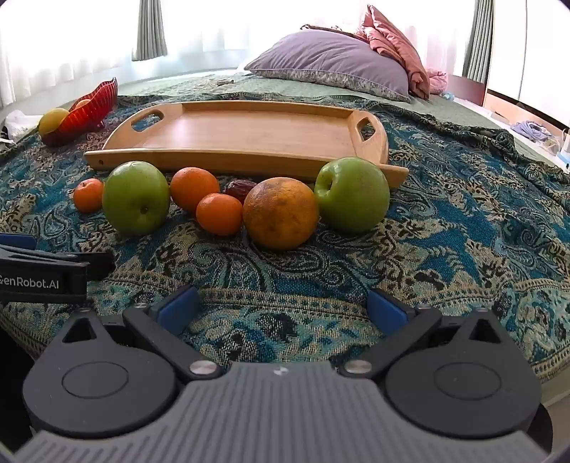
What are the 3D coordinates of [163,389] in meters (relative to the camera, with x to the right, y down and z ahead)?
(-0.025, 0.034, 0.045)

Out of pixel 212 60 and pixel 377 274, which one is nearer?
pixel 377 274

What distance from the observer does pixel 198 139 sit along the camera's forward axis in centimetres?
32.7

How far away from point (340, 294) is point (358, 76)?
0.892m

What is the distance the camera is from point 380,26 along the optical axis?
2.861ft

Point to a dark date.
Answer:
(241,190)

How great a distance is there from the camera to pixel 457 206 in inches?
8.84

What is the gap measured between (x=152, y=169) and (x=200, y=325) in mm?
122

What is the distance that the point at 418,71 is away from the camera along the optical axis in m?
0.807

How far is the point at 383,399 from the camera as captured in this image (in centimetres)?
4.4

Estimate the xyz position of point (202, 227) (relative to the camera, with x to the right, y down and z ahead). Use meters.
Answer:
(-0.060, -0.001, 0.192)

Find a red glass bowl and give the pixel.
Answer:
[91, 107]

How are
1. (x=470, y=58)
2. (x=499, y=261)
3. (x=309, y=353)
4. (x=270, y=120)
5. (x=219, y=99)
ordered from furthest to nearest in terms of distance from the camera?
(x=470, y=58)
(x=219, y=99)
(x=270, y=120)
(x=499, y=261)
(x=309, y=353)

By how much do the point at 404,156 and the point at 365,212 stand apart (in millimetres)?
183

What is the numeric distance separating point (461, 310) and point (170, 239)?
19.8cm

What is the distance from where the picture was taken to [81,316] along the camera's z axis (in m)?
0.067

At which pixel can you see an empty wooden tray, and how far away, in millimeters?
[249,132], 344 millimeters

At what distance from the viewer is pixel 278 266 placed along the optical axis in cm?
16.5

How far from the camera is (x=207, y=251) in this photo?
6.77 inches

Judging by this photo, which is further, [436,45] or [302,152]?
[436,45]
